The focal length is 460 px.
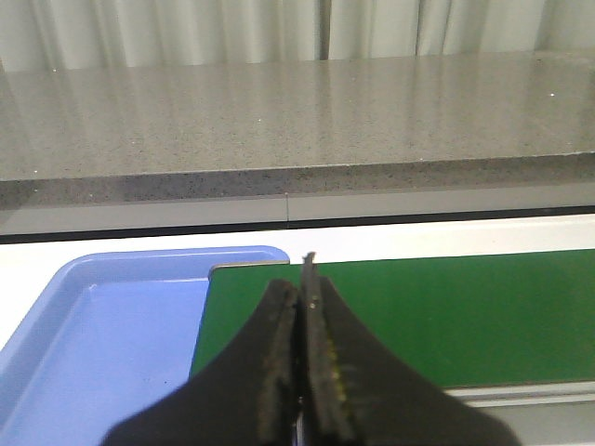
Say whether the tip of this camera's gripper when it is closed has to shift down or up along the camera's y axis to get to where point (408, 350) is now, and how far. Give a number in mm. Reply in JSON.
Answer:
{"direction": "down", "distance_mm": 79}

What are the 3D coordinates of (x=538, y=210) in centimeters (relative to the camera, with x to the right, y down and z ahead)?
(33.5, 0.8, 64.3)

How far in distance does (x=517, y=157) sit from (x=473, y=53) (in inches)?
23.65

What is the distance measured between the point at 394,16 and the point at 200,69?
45.4 cm

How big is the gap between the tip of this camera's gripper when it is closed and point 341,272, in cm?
32.5

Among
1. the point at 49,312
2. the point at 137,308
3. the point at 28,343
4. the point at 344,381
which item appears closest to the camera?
the point at 344,381

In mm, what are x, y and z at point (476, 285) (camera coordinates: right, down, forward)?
(159, 73, 412)

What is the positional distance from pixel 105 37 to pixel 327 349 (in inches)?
44.88

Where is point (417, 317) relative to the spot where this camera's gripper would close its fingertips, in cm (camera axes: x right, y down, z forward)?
(10.0, 6.1, 26.5)

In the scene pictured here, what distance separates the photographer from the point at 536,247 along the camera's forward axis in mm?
582

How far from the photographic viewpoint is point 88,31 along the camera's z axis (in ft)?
3.418

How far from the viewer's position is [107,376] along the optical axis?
16.65 inches

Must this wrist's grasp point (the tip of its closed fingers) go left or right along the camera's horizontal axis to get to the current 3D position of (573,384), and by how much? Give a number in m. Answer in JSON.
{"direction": "right", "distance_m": 0.191}

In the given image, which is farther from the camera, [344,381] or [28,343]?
[28,343]

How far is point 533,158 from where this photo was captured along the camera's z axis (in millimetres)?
597

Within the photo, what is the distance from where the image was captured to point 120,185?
592mm

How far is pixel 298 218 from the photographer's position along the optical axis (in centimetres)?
63.6

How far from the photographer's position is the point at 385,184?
0.610m

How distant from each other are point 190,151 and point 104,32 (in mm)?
582

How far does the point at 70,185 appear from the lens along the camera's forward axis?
58.8cm

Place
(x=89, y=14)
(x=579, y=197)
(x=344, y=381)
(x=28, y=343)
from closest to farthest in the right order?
(x=344, y=381) → (x=28, y=343) → (x=579, y=197) → (x=89, y=14)

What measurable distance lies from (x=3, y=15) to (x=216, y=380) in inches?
48.23

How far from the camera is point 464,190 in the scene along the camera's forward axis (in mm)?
621

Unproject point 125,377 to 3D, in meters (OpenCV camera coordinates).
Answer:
(-0.158, 0.158, 0.421)

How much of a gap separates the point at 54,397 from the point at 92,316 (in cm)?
10.2

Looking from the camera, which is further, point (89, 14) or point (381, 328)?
point (89, 14)
